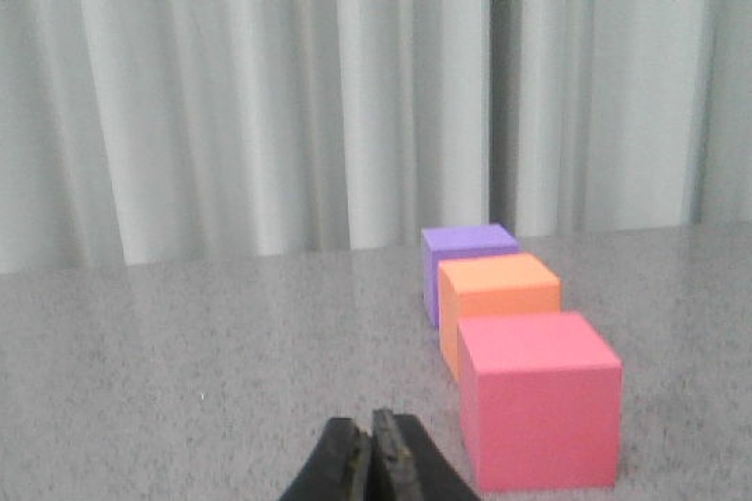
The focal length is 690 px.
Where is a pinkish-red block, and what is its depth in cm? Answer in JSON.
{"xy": [540, 375], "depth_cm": 28.5}
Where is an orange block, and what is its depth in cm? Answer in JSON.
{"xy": [502, 284], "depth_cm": 38.7}
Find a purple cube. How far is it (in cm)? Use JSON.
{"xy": [481, 239], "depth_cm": 49.0}
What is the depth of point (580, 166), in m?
0.739
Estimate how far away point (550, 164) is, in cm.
70.7
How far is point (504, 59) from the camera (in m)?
0.691
